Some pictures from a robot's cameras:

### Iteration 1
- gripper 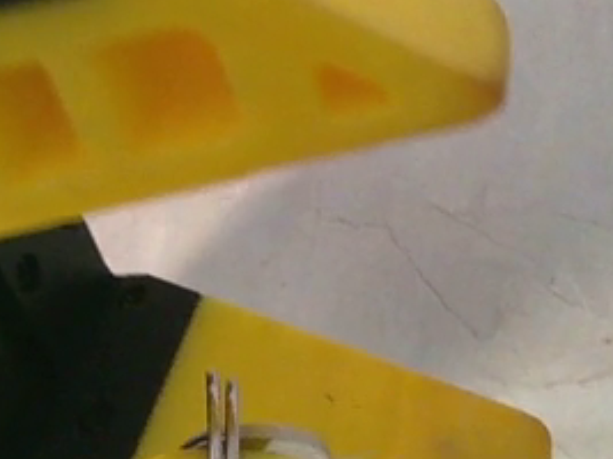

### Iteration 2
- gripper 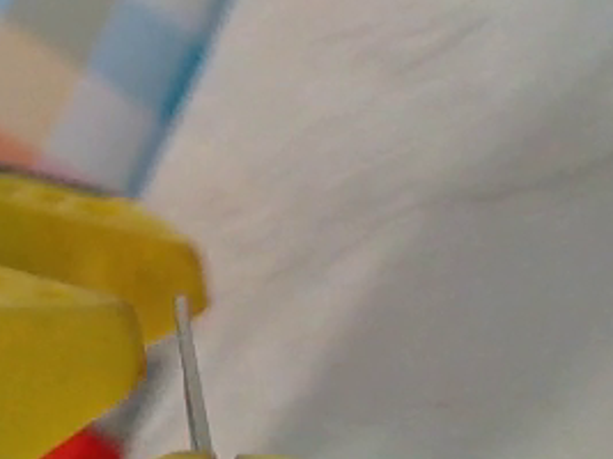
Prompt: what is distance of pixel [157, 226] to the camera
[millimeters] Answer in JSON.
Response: {"answer_mm": 189}

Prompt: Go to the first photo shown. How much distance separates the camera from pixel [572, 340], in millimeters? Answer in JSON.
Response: {"answer_mm": 244}

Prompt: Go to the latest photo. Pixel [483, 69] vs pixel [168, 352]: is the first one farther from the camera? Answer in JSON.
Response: {"answer": false}

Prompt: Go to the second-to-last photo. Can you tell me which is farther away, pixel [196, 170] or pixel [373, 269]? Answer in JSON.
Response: {"answer": "pixel [373, 269]"}

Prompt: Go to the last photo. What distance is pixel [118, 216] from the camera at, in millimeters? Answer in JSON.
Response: {"answer_mm": 191}

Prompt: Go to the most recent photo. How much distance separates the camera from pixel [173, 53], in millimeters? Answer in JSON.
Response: {"answer_mm": 843}

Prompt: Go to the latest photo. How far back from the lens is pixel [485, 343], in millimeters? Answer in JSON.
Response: {"answer_mm": 416}

